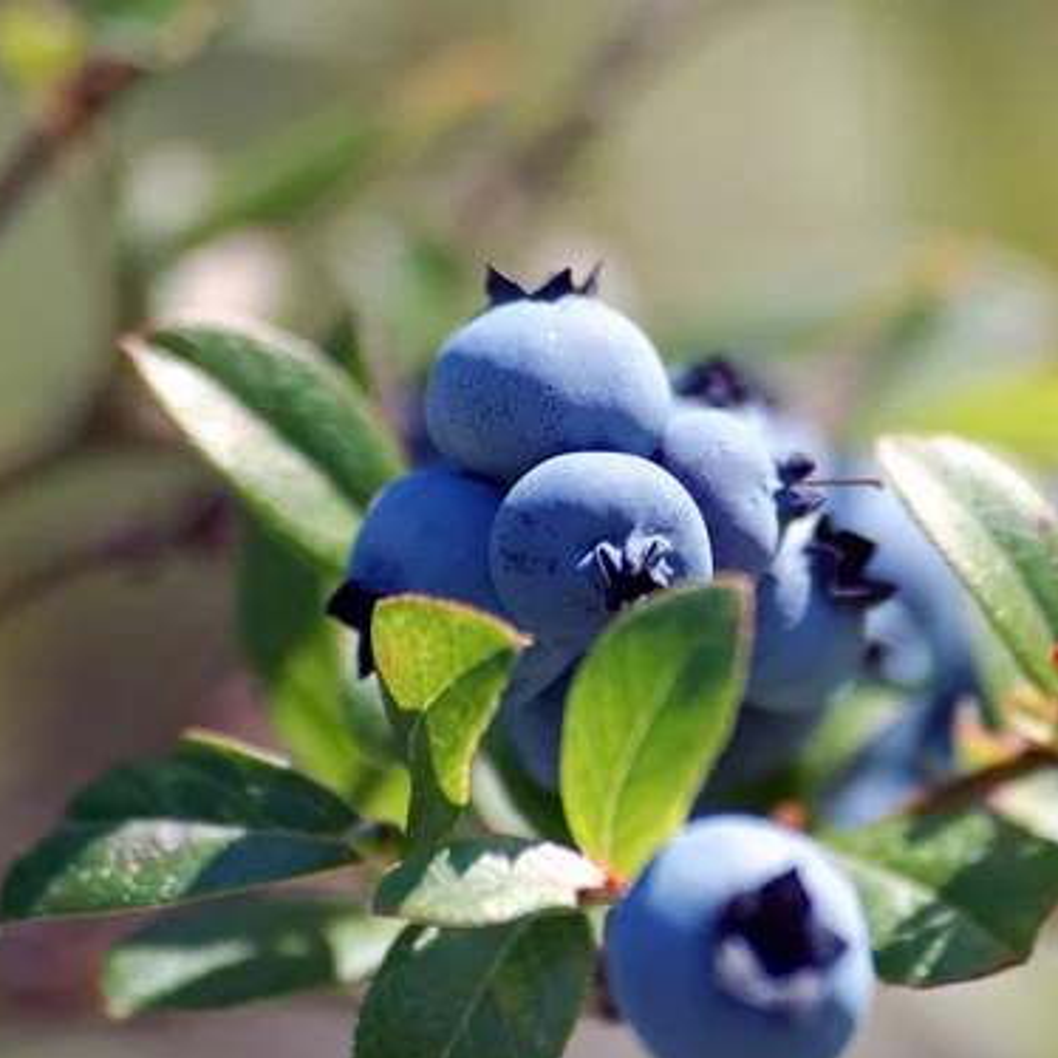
(1) Camera-to-cluster of blueberries at x=671, y=510 range?
A: 10.9 centimeters
B: 20.2 centimeters
C: 37.7 centimeters
Solution: A: 10.9 centimeters
(2) From where this photo was taken, how far away is the blueberry at x=742, y=960?
A: 7.1 centimeters
B: 10.8 centimeters
Solution: B: 10.8 centimeters
(3) Depth of the point at x=1039, y=864 from the viewer?
A: 116.0 centimeters
B: 12.1 centimeters
C: 54.6 centimeters
D: 25.7 centimeters
Solution: B: 12.1 centimeters
(4) Distance, the blueberry at x=742, y=960 to the cluster of blueberries at x=671, y=510?
Solution: 1.6 centimeters
(5) What's the depth to the blueberry calyx at x=776, y=949?
A: 5.2 centimeters
B: 10.9 centimeters
C: 7.6 centimeters
D: 15.7 centimeters
Solution: B: 10.9 centimeters
